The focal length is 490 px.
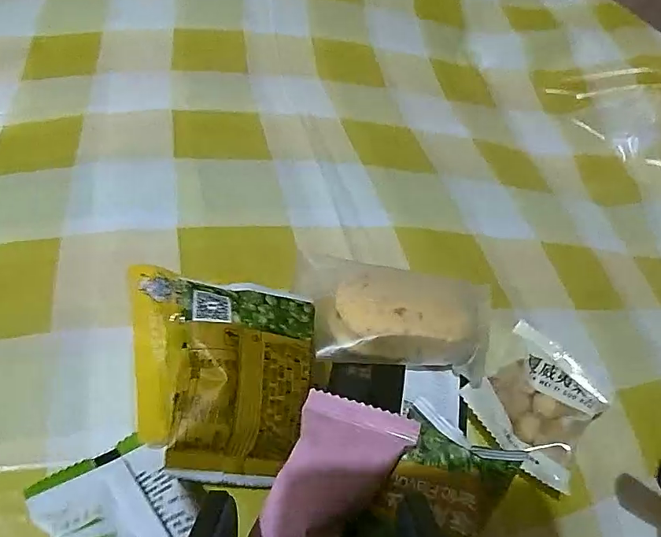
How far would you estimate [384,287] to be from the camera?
0.19 m

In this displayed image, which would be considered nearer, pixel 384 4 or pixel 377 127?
pixel 377 127

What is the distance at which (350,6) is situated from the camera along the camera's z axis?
40.8cm

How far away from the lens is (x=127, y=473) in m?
0.13

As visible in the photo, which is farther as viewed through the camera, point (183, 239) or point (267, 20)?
point (267, 20)

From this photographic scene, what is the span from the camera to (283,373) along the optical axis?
15.7 centimetres

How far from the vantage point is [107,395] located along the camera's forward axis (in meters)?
0.16

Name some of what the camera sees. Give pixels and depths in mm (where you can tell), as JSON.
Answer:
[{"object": "yellow packet", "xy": [219, 377], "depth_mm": 146}, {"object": "white-and-green packet", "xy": [101, 519], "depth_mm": 115}, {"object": "clear-wrapped biscuit", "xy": [398, 311]}]

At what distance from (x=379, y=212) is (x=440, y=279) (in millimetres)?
83

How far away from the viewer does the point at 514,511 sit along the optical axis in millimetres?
171

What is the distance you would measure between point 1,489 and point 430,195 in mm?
271

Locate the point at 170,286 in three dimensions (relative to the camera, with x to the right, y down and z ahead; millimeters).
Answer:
(-60, 5, 177)

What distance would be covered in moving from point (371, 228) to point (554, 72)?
13.04 inches

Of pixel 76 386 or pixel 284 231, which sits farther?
pixel 284 231

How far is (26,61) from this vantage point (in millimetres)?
288

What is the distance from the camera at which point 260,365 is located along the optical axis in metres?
0.15

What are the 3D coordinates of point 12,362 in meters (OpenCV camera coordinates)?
(-0.124, 0.030, 0.157)
